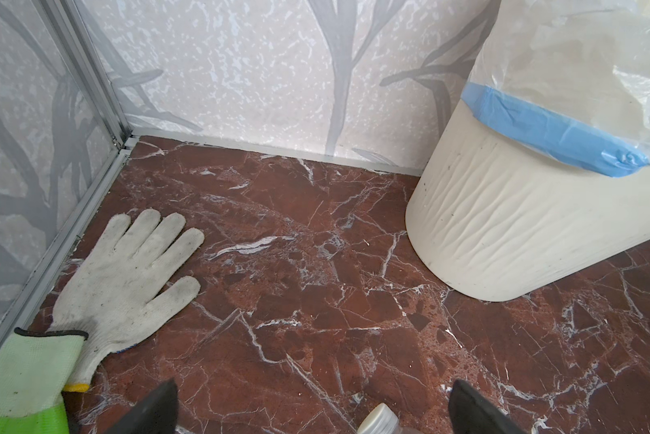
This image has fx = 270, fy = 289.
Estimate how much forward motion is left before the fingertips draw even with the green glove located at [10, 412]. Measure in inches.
Approx. 3.8 inches

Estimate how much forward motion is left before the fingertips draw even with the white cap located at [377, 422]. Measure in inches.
Approx. 3.8 inches

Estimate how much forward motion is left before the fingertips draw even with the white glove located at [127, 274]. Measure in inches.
Approx. 8.9 inches

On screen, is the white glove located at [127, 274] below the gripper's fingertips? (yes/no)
No

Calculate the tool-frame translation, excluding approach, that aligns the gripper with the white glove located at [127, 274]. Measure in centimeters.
22.5 centimeters left / 9.6 centimeters down

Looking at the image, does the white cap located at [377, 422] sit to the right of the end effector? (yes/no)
Yes

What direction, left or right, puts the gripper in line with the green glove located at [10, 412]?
Left

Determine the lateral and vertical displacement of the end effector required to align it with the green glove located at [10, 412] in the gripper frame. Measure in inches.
10.7 inches left / 6.0 inches down

